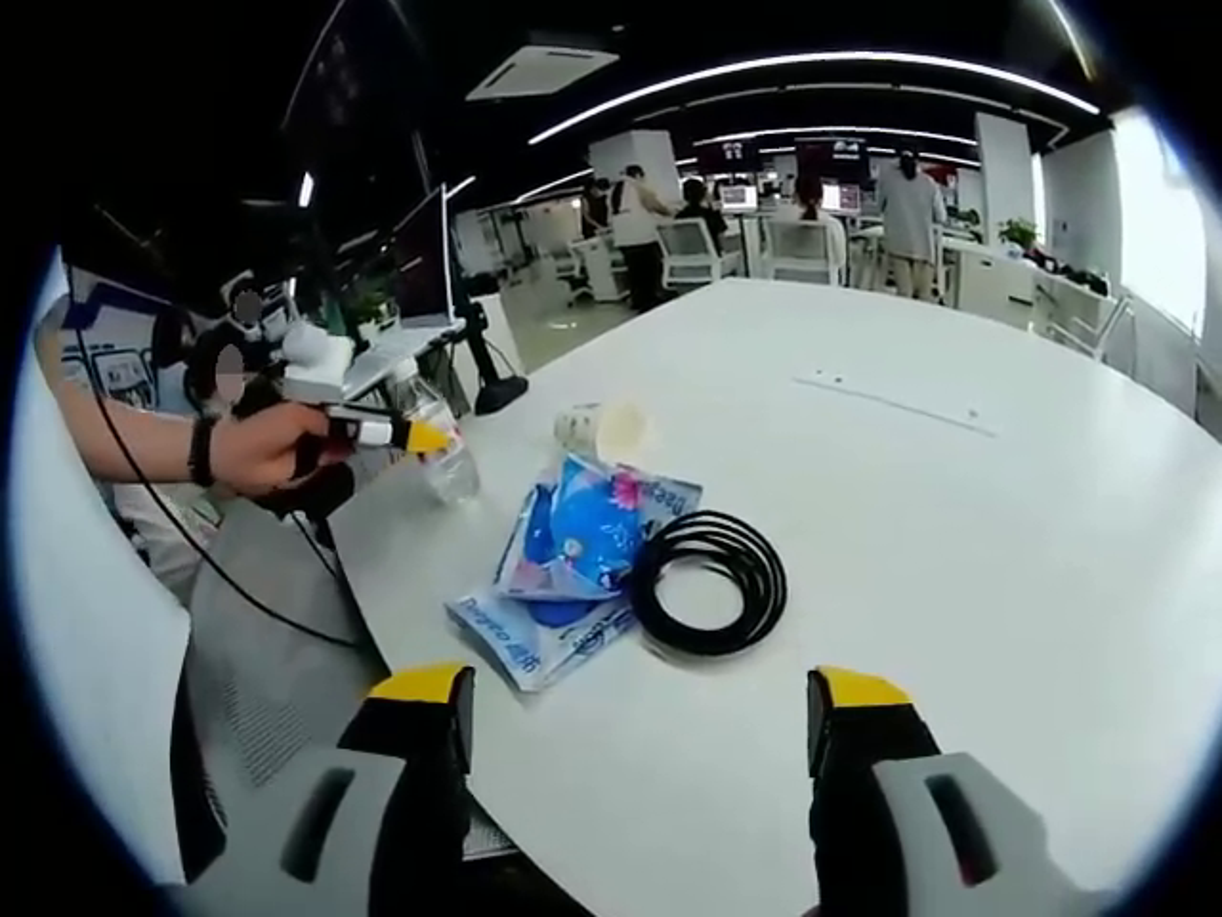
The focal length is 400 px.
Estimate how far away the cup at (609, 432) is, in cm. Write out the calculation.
Actual size ≈ 9.9 cm
Opposite edges: (554, 432), (644, 432)
Size in the image = 644 − 554 = 90 px
Distance = focal length × actual size ÷ size in the image = 400 × 9.9 ÷ 90 = 44.0 cm
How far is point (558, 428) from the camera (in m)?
0.44
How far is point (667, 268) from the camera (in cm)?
283.1
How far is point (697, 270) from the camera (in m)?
2.69
